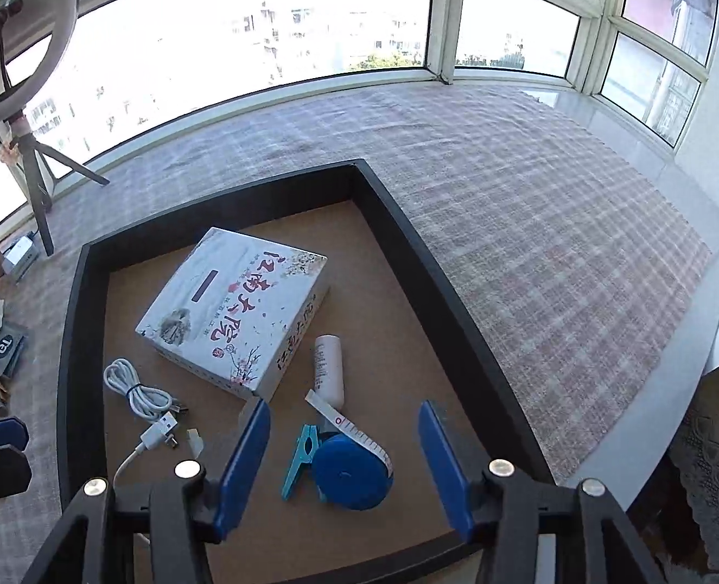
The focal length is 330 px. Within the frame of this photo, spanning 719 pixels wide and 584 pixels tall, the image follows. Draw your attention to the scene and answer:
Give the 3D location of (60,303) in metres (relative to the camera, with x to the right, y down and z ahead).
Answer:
(-0.356, 0.005, 0.281)

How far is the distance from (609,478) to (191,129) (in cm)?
75.2

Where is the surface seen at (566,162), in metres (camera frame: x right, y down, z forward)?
(0.365, -0.235, 0.477)

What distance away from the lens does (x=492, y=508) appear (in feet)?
0.207

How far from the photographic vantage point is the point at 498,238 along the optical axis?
343 mm

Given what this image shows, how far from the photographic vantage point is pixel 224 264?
258mm

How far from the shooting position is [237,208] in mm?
322

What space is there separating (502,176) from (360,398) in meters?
0.364

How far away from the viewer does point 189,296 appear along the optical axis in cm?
23.9

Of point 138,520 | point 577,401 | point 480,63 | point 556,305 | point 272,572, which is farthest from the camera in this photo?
point 480,63

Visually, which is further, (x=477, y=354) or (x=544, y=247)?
(x=544, y=247)

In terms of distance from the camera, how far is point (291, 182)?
325 millimetres

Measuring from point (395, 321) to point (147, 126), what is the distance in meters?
0.575

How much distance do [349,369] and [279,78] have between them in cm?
58.8

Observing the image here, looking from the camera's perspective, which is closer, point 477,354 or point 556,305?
point 477,354

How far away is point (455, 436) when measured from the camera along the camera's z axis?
0.089 metres

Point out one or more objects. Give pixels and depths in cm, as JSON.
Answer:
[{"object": "blue tape measure", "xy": [351, 471], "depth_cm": 17.4}]

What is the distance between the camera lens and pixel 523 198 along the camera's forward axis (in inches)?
15.47
